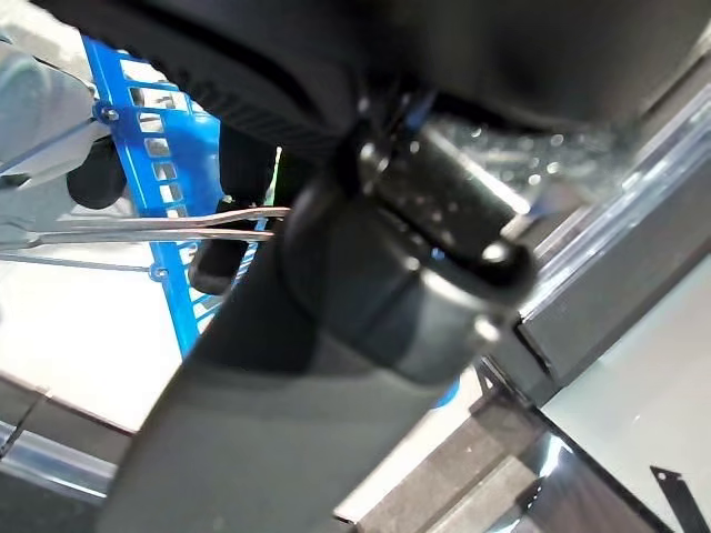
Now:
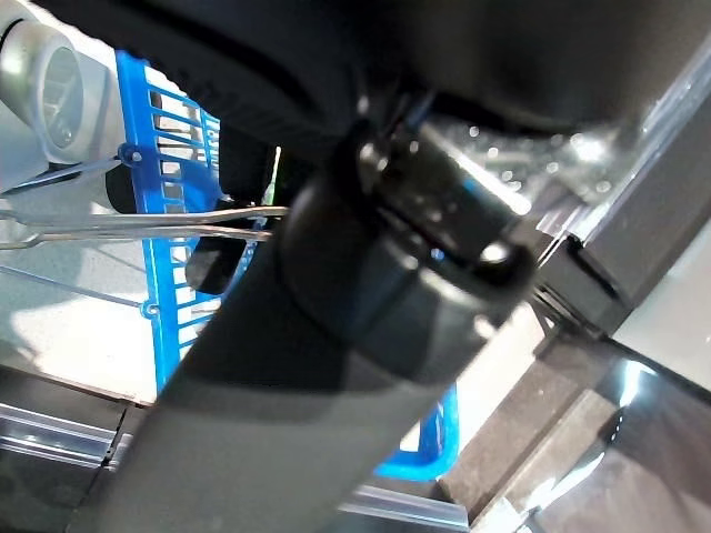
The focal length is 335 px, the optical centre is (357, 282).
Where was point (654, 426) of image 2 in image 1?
[568, 502]
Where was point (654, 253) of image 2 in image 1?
[588, 340]
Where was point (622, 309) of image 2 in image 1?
[552, 385]
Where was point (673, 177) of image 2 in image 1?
[614, 274]
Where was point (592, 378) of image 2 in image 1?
[517, 445]
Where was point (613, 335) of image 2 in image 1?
[541, 408]
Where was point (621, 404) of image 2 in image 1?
[541, 475]
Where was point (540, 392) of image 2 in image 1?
[468, 450]
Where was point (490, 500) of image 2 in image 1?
out of view
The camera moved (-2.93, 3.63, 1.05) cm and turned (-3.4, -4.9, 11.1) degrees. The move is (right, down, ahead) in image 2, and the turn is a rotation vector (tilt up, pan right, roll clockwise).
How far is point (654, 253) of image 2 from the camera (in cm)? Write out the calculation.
Match in image 1: (588, 340)
Lens distortion: small
Corrected for the turn = (588, 340) rotated by (3.4, 4.9, -11.1) degrees = (637, 272)
Disparity in y = 272 − 253 = 19 px
Pixels from centre = 272 − 282 = -10 px
Depth = (focal length × move down − pixels from centre × move ahead) ÷ disparity = (335 × 3.63 − (-10) × 1.05) ÷ 19 = (1216.05 − (-10.5)) ÷ 19 = 1226.55 ÷ 19 = 64.6 cm
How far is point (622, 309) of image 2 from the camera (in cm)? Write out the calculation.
Match in image 1: (552, 385)
Lens distortion: small
Corrected for the turn = (552, 385) rotated by (3.4, 4.9, -11.1) degrees = (605, 325)
Disparity in x = 605 − 622 = -17 px
Pixels from centre = 605 − 357 = 248 px
Depth = (focal length × move right − pixels from centre × move ahead) ÷ disparity = (335 × (-2.93) − 248 × 1.05) ÷ (-17) = (-981.55 − 260.4) ÷ (-17) = -1241.95 ÷ (-17) = 73.1 cm
